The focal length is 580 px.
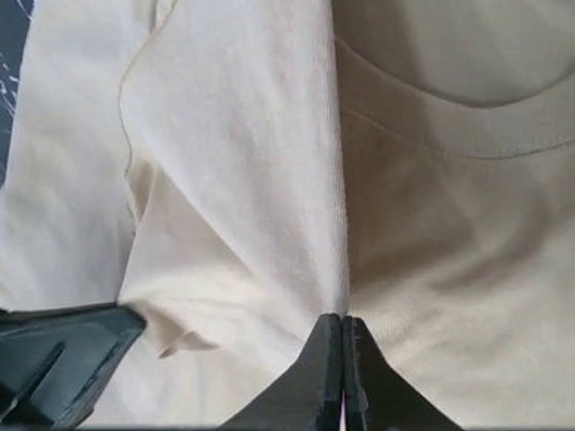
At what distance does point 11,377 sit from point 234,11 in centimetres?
19.4

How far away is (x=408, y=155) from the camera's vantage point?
0.196 metres

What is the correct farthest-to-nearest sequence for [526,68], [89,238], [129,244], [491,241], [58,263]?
[58,263], [89,238], [129,244], [491,241], [526,68]

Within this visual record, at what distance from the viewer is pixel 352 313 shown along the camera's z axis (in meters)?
0.233

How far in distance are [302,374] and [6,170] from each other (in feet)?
1.154

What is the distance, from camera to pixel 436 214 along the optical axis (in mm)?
197

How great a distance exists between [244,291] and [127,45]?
0.122 m

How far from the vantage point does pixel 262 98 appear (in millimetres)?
215

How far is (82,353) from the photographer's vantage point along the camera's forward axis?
0.272m

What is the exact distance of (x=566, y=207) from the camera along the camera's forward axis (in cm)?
16.8

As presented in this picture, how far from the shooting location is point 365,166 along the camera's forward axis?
208 millimetres

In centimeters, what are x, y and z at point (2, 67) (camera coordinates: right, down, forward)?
(-16.6, -8.6, 36.2)

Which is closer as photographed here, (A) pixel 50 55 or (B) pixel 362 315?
(B) pixel 362 315

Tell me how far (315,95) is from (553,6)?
0.077 meters

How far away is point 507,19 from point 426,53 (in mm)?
28

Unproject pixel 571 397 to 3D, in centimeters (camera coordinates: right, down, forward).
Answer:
(9.7, 6.2, 18.5)

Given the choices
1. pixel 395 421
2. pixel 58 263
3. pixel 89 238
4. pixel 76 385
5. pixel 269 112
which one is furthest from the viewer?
pixel 58 263

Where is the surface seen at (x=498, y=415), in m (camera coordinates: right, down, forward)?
(0.080, 0.076, 0.208)

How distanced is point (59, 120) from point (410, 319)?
22.5 cm

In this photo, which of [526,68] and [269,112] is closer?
[526,68]

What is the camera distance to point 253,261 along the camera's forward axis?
236 mm

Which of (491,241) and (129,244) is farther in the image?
(129,244)

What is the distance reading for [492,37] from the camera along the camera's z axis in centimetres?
16.8
